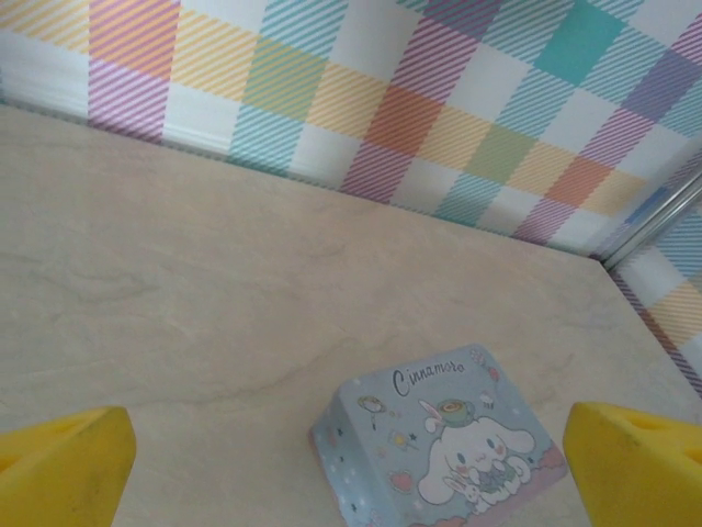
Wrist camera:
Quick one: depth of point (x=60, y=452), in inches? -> 2.8 inches
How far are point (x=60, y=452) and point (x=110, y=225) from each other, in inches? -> 16.4 inches
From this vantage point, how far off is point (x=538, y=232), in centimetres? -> 81.3 centimetres
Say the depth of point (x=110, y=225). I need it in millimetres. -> 435 millimetres
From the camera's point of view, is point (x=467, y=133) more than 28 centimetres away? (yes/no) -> yes
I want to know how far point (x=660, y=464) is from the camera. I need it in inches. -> 2.6 inches
